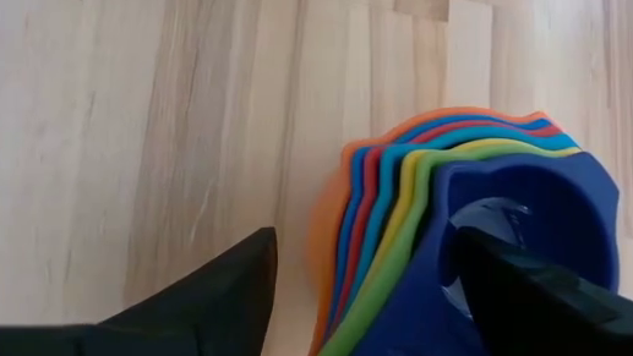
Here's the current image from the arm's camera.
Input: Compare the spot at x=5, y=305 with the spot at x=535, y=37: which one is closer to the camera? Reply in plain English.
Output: The spot at x=5, y=305 is closest.
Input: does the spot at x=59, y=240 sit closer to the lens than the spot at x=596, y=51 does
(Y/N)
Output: Y
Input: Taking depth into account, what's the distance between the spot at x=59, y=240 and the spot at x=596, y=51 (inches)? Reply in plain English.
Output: I'd say 9.7 in.
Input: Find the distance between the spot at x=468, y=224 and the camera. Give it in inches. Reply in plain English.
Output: 4.4 in or so.
